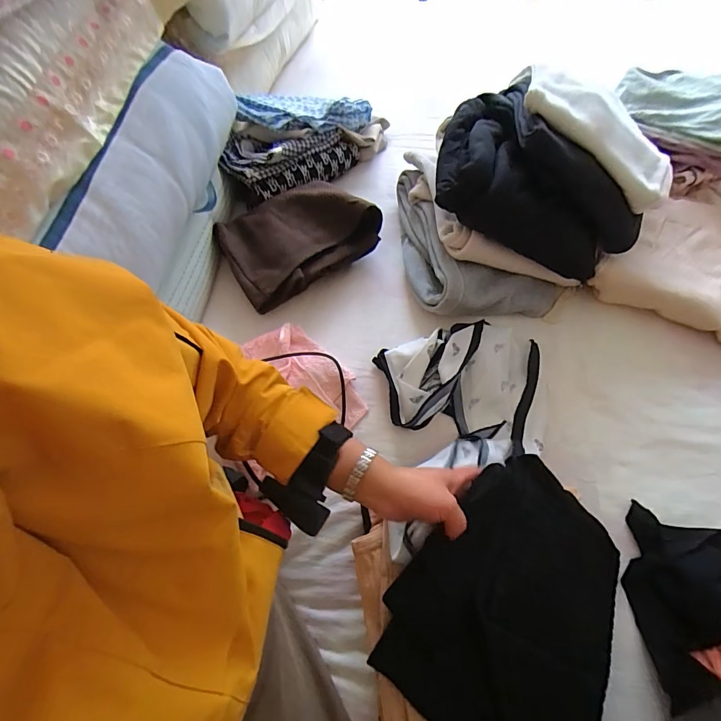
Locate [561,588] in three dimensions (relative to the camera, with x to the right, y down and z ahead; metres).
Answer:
(0.192, 0.218, 0.384)

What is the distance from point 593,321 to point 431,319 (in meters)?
0.245

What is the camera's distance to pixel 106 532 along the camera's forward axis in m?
0.189

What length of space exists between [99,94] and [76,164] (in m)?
0.122

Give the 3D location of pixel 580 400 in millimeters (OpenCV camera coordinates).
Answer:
(301, 54, 551)

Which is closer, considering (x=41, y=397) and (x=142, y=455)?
(x=41, y=397)

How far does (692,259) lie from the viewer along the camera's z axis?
0.617 metres

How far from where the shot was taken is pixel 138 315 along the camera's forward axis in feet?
0.705

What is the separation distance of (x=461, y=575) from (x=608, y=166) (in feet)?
1.697

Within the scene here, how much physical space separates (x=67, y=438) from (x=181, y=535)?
0.081 m

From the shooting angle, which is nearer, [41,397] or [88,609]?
[41,397]

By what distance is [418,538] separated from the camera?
42.0cm

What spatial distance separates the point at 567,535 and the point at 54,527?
0.419 m

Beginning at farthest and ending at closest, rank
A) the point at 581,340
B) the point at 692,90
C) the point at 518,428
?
the point at 692,90
the point at 581,340
the point at 518,428

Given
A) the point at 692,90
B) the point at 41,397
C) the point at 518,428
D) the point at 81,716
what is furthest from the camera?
the point at 692,90

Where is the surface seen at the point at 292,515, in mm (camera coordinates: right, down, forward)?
(-64, 147, 381)

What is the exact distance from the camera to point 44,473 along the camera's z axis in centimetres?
16.7

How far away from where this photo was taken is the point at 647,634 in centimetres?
42.0

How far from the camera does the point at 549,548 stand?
39.1 centimetres

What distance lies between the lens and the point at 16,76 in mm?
428

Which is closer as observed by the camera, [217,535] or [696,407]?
[217,535]

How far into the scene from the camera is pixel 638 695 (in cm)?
40.0

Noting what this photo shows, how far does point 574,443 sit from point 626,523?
0.103m
